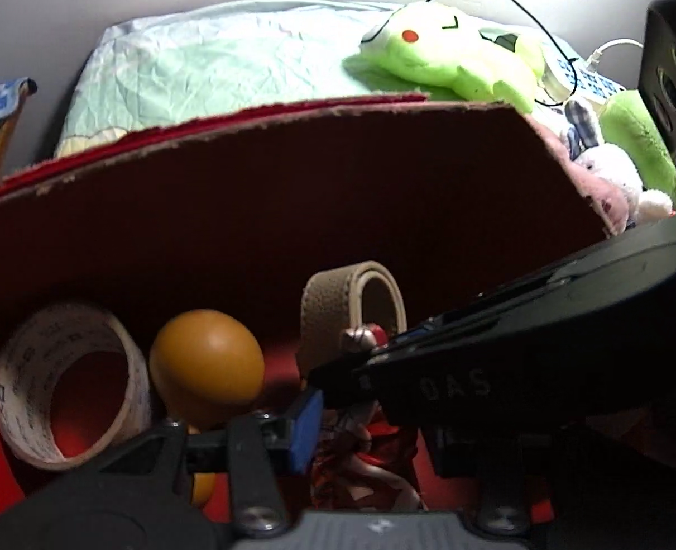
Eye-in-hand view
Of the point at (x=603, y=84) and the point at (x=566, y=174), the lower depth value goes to the point at (x=566, y=174).
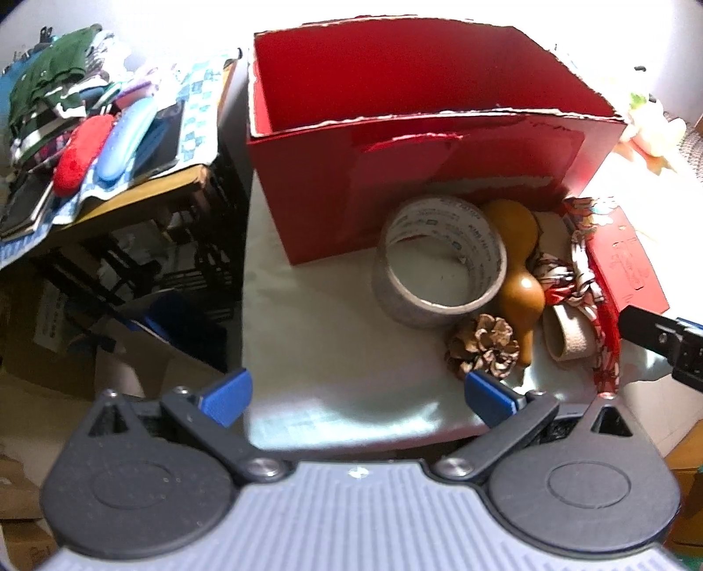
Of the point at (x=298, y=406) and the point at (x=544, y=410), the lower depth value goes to the point at (x=544, y=410).
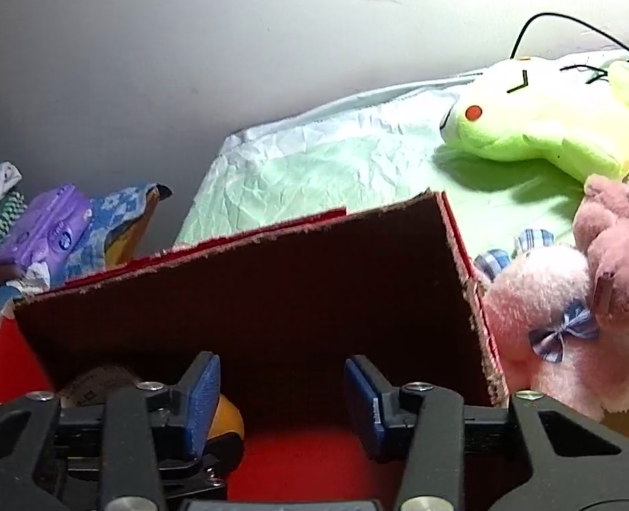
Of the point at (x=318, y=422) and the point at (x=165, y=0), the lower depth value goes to the point at (x=318, y=422).
